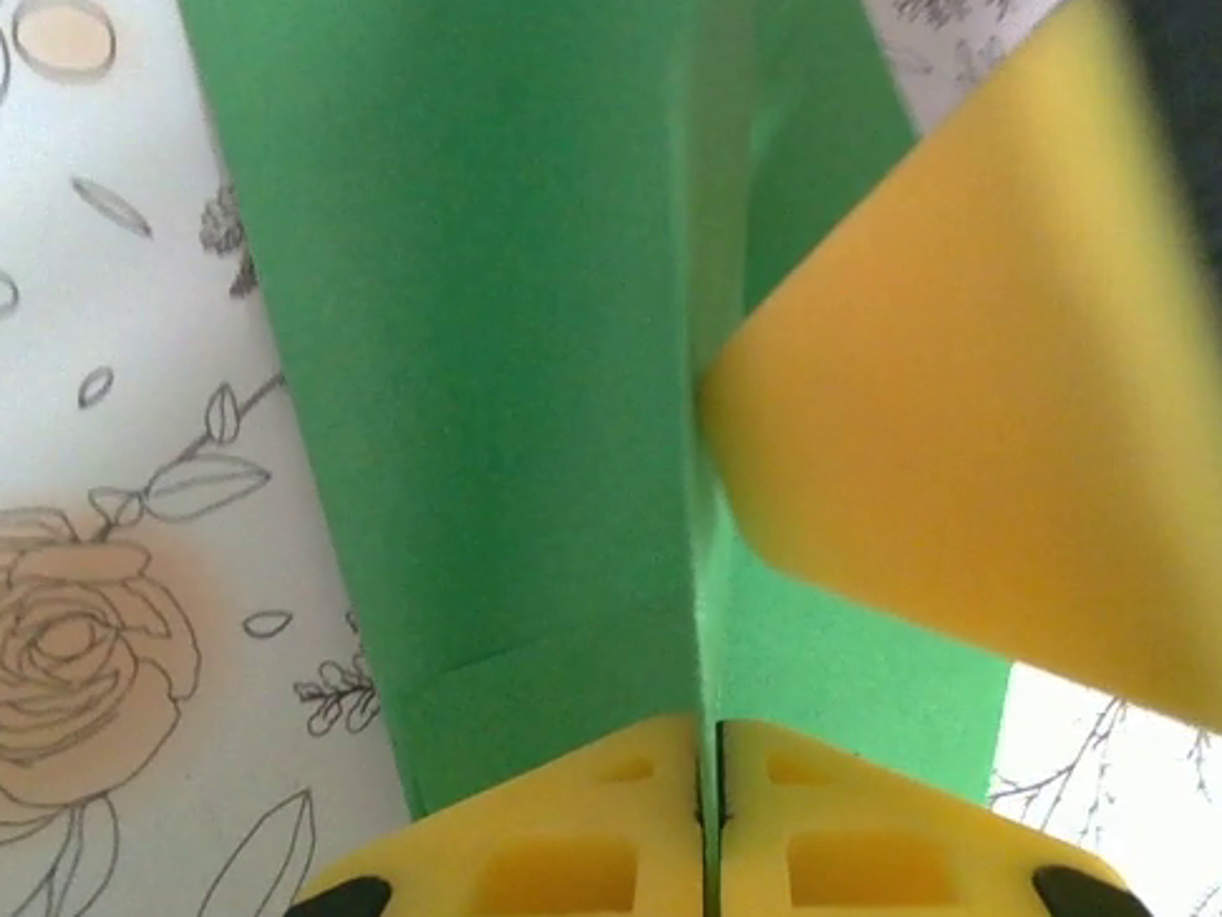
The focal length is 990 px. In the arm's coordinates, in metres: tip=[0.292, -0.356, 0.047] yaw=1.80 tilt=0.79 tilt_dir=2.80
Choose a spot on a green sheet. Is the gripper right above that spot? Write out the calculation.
Green sheet: pixel (550, 102)
Where the gripper would land: (603, 734)
Gap right in the image: about -0.007 m
Gap up in the image: about 0.080 m
Image right, in the arm's axes = (cos(yaw), sin(yaw)) = (cos(1.80), sin(1.80)) = (-0.227, 0.974)
Image up, in the arm's axes = (-sin(yaw), cos(yaw)) = (-0.974, -0.227)
Move = gap right * image right + gap up * image up = -0.007 * (-0.227, 0.974) + 0.080 * (-0.974, -0.227) = (-0.076, -0.025) m
Goal = tip + move = (0.292, -0.356) + (-0.076, -0.025) = (0.216, -0.381) m
Length of the move = sqrt((-0.076)^2 + (-0.025)^2) = 0.080 m
Lined up (within 0.02 m)? 0.080 >= 0.02, so no
